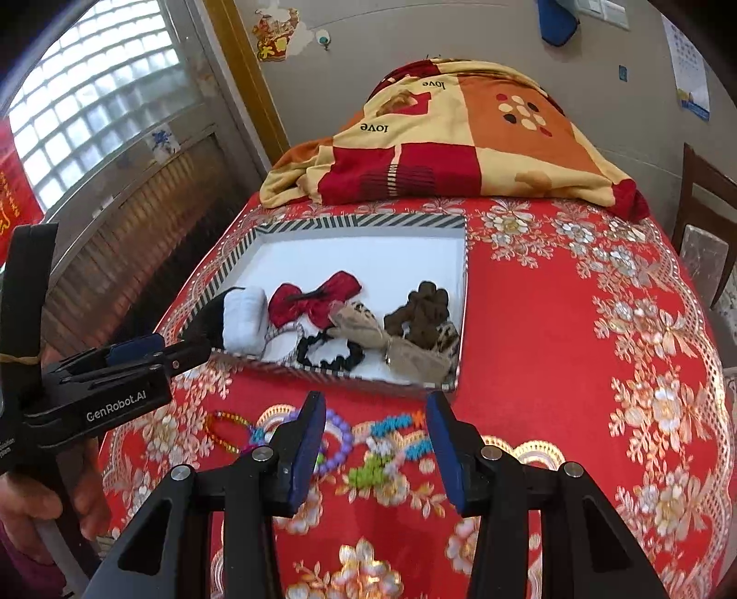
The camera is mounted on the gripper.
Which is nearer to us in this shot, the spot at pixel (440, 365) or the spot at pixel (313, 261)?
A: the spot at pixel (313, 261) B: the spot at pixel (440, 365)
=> B
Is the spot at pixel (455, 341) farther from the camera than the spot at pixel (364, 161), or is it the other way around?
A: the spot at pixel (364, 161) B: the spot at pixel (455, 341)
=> A
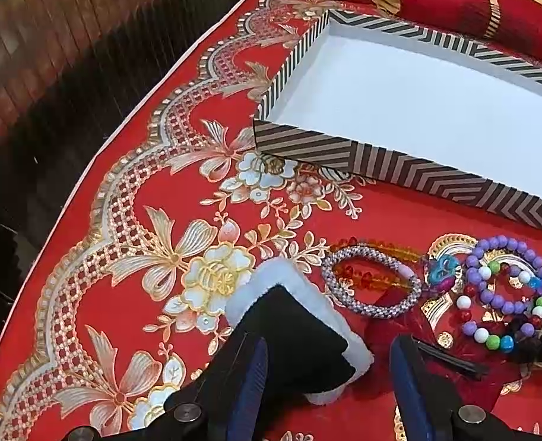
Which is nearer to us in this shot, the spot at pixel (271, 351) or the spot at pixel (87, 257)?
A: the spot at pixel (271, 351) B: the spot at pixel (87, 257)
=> A
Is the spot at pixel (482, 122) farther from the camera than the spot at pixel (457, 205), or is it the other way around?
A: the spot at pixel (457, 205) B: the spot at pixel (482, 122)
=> B
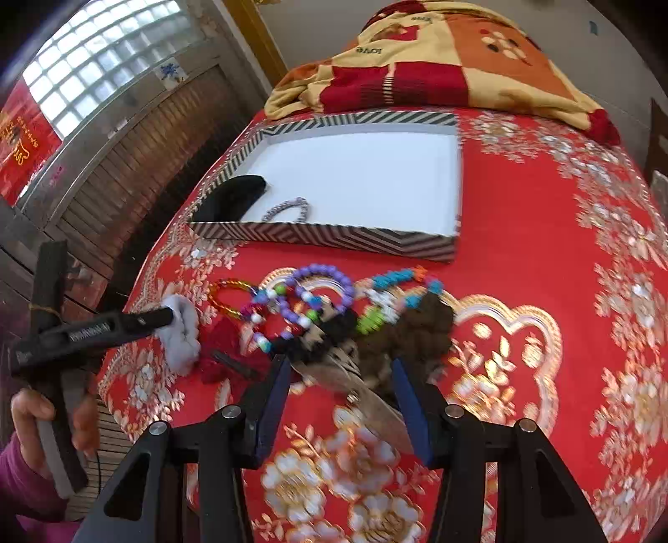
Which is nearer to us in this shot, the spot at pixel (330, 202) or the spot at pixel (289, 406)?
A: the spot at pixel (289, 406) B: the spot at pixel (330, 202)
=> A
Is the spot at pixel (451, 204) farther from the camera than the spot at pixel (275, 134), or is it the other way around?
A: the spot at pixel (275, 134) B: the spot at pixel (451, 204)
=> A
